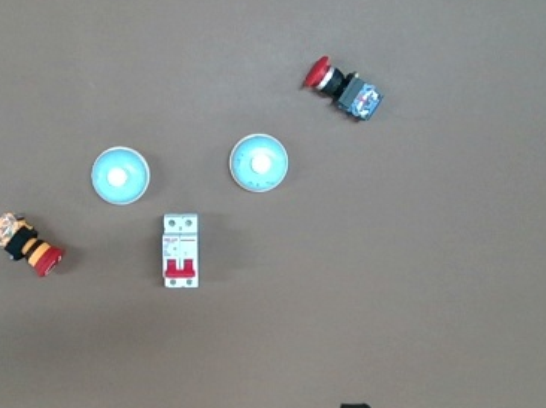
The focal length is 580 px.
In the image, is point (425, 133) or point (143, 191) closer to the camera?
point (143, 191)

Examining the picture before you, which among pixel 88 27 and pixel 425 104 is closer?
pixel 88 27

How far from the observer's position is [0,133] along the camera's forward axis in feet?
2.017

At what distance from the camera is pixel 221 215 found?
2.142ft

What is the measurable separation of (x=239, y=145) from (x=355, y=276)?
7.97 inches

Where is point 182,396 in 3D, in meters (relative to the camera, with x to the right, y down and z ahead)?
(-0.107, 0.228, 0.671)

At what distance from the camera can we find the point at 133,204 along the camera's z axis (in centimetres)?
64.1

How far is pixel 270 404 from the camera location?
683 mm

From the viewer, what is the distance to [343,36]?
64.5 cm

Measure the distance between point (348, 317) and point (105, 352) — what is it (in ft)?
0.937

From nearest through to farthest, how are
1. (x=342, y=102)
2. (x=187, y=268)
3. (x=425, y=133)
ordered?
(x=187, y=268) → (x=342, y=102) → (x=425, y=133)

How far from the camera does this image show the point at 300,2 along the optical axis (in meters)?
0.636

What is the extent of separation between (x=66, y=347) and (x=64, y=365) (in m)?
0.022

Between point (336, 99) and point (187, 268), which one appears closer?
point (187, 268)

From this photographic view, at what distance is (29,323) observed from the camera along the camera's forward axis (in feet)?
2.105

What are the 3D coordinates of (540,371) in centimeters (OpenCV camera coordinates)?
(31.3, 19.8, 71.4)

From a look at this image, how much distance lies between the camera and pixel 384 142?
2.176 ft

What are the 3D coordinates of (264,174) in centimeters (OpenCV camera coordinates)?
(-1.0, -3.1, 61.7)

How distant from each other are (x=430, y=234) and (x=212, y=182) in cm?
25.5

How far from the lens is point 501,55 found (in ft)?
2.185

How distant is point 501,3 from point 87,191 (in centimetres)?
50.2

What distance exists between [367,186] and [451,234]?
0.112m

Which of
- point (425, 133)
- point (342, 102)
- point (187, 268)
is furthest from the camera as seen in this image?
point (425, 133)
